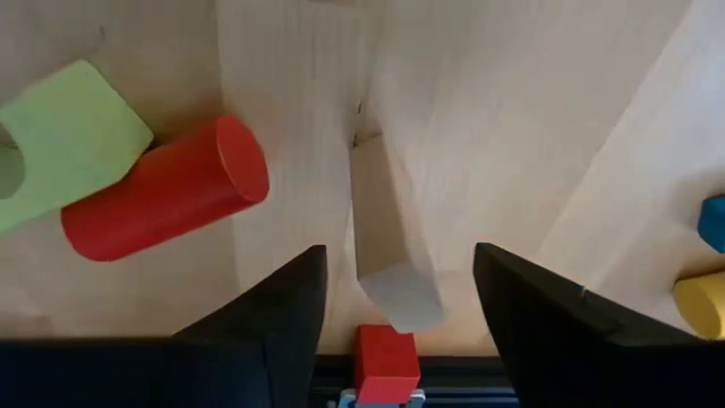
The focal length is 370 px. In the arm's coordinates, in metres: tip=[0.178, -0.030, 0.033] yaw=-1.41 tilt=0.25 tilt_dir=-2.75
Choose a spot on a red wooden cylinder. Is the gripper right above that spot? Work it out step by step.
Red wooden cylinder: at (165, 188)
Spot straight below the gripper: (397, 266)
Error right in the image ≈ -0.067 m
Error up in the image ≈ 0.020 m
Image right, in the arm's axes = (cos(yaw), sin(yaw)) = (cos(-1.41), sin(-1.41)) = (0.160, -0.987)
Image up, in the arm's axes = (-sin(yaw), cos(yaw)) = (0.987, 0.160)
Move = error right * image right + error up * image up = -0.067 * (0.160, -0.987) + 0.020 * (0.987, 0.160) = (0.009, 0.069) m
Goal = tip + move = (0.178, -0.030) + (0.009, 0.069) = (0.187, 0.039) m
Length of the move = sqrt(0.009^2 + 0.069^2) = 0.070 m
Lined up (within 0.02 m)? 0.070 >= 0.02, so no
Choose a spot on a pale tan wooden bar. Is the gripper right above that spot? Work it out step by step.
Pale tan wooden bar: at (387, 240)
Spot straight below the gripper: (397, 266)
Error right in the image ≈ -0.005 m
Error up in the image ≈ 0.019 m
Image right, in the arm's axes = (cos(yaw), sin(yaw)) = (cos(-1.41), sin(-1.41)) = (0.160, -0.987)
Image up, in the arm's axes = (-sin(yaw), cos(yaw)) = (0.987, 0.160)
Move = error right * image right + error up * image up = -0.005 * (0.160, -0.987) + 0.019 * (0.987, 0.160) = (0.018, 0.008) m
Goal = tip + move = (0.178, -0.030) + (0.018, 0.008) = (0.196, -0.022) m
Length of the move = sqrt(0.018^2 + 0.008^2) = 0.01970 m
Lined up (within 0.02 m)? 0.01970 < 0.02, so yes
